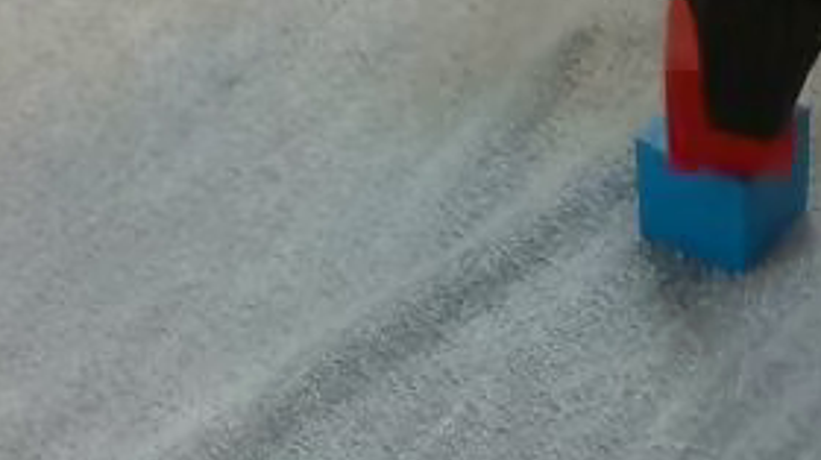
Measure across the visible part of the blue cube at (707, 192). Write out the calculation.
Real size: about 5.2 cm
Endpoints: (641, 197), (808, 186)
Size in the image = sqrt((808 - 641)^2 + (197 - 186)^2) = 167 px
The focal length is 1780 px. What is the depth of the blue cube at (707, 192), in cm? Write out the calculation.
Depth = focal length * real size / size in the image = 1780 * 5.2 / 167 = 55.4 cm
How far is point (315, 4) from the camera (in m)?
0.654
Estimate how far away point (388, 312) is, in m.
0.545
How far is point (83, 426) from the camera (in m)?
0.519
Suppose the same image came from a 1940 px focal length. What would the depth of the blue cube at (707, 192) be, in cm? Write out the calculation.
Depth = focal length * real size / size in the image = 1940 * 5.2 / 167 = 60.4 cm
